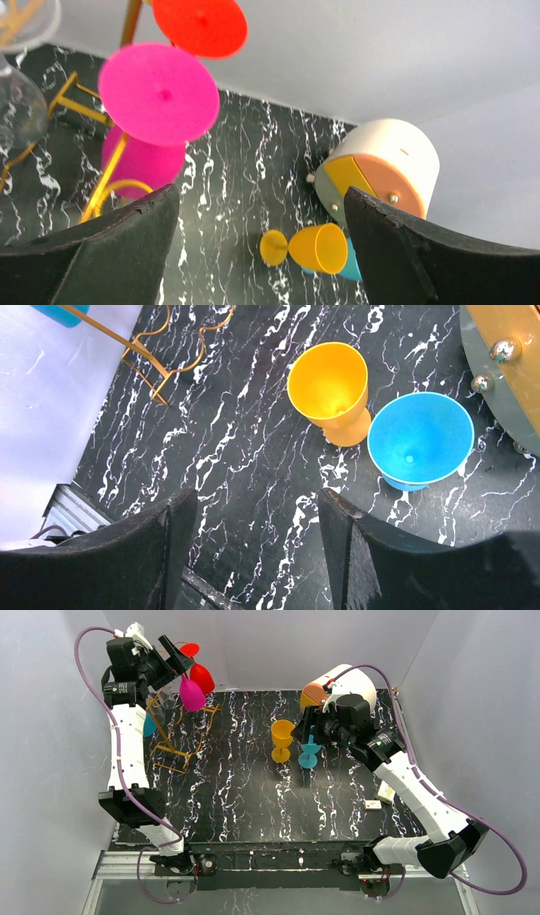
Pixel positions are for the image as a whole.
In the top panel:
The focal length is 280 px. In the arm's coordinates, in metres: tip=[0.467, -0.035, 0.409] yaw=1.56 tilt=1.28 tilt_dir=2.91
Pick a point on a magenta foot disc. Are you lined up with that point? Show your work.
Magenta foot disc: pixel (158, 93)
Where the gripper would land if it went straight down: (124, 229)
Gap right in the picture ≈ -0.049 m, after correcting for the viewing angle (in raw pixels, the point is right of the landing spot)
Gap up in the picture ≈ 0.064 m
Picture right, in the arm's axes = (cos(yaw), sin(yaw)) = (cos(1.56), sin(1.56)) = (0.011, 1.000)
Picture up, in the arm's axes = (-sin(yaw), cos(yaw)) = (-1.000, 0.011)
Move = gap right · picture right + gap up · picture up = -0.049 · (0.011, 1.000) + 0.064 · (-1.000, 0.011) = (-0.065, -0.048) m
New position = tip + move = (0.467, -0.035) + (-0.065, -0.048) = (0.402, -0.083) m
Distance to move = √((-0.065)² + (-0.048)²) = 0.081 m
Lined up (within 0.02 m)? 0.081 ≥ 0.02, so no
